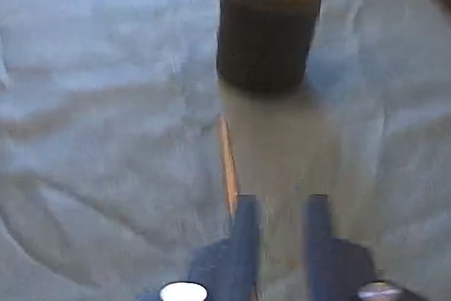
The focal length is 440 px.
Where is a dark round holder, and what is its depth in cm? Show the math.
Position in the image: (263, 41)
Edges: (220, 12), (314, 32)
Span in the image = √((314 - 220)² + (32 - 12)²) = 96 px
Actual span ≈ 7.0 cm
Distance from the camera = focal length × actual span / span in the image = 440 × 7.0 / 96 = 32.1 cm
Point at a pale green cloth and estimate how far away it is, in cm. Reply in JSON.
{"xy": [73, 120], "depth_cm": 30.4}
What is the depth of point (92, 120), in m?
0.307
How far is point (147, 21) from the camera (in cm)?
40.8
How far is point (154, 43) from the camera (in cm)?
38.3
